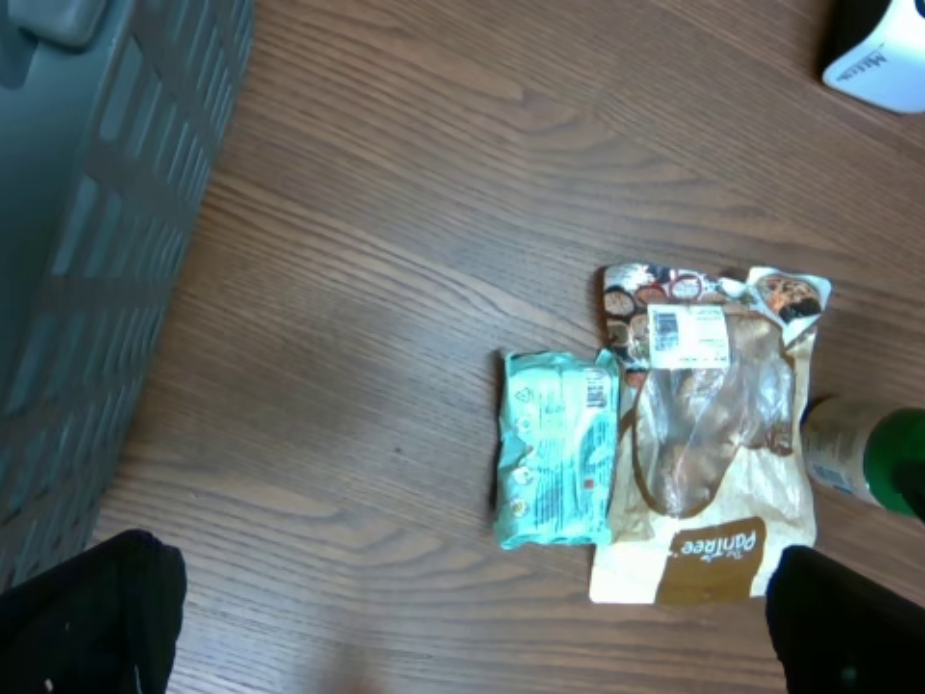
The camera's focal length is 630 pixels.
Do you need to move left to be aligned with the green packet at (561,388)?
no
From the tips of the fingers, how far forward along the approach axis is the green packet in cm?
about 26.1 cm
